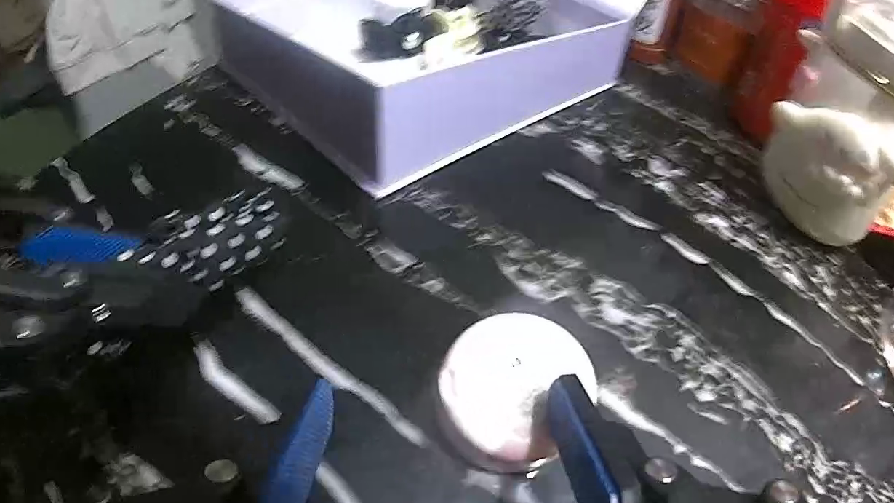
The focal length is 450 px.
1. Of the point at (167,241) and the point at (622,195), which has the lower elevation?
the point at (622,195)
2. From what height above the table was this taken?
14.3 cm
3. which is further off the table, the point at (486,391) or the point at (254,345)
the point at (486,391)
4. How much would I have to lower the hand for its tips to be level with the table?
2.1 cm
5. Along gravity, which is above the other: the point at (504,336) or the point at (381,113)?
the point at (381,113)
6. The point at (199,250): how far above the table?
4.0 cm
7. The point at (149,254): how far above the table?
4.3 cm
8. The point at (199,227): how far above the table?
4.2 cm
